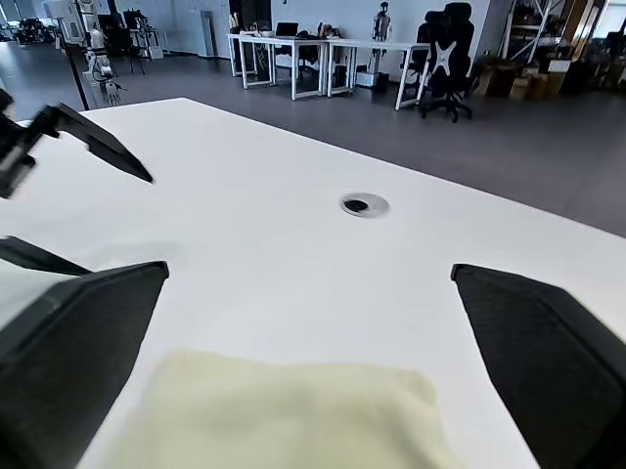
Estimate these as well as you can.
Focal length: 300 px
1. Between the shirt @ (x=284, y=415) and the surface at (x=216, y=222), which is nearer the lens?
The shirt @ (x=284, y=415)
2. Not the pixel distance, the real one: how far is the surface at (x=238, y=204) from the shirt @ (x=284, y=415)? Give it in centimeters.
24.3 centimeters
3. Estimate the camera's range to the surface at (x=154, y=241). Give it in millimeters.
284 millimeters
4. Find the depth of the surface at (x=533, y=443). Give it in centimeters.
6.2 centimeters
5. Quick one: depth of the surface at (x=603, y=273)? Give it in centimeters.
25.7 centimeters
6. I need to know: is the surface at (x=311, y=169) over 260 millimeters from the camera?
Yep
